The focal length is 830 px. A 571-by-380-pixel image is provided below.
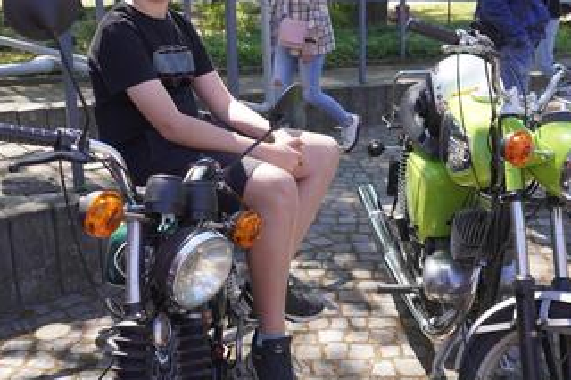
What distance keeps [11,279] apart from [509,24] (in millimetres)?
3168

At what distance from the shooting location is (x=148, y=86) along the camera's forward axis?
263 centimetres

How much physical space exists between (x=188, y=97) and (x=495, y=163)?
1114 millimetres

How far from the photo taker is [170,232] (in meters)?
2.03

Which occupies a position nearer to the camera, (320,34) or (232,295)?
(232,295)

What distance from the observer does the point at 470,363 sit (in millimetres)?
2490

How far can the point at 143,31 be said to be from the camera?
109 inches

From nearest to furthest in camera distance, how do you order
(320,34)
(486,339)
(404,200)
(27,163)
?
(27,163) < (486,339) < (404,200) < (320,34)

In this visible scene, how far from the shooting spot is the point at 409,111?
3605 millimetres

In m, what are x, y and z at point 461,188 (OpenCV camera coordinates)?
(0.70, -0.01, 3.27)

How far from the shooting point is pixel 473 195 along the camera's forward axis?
123 inches

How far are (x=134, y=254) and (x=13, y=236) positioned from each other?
2.30 metres

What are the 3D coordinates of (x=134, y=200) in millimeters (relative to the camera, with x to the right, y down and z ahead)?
(-368, 25, 2038)

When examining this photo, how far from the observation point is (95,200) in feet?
6.09

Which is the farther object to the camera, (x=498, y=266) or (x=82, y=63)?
(x=82, y=63)

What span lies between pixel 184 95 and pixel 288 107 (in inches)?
25.0

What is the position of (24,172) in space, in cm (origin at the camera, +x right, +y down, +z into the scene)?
(-150, -10, 481)

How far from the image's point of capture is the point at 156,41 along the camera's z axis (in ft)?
9.19

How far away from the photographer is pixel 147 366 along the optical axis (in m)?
1.94

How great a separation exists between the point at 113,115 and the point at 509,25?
3011 mm

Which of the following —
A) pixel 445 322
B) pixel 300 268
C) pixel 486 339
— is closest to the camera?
pixel 486 339

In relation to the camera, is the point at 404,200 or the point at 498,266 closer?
the point at 498,266

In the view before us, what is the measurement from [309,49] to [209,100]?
3.65 m
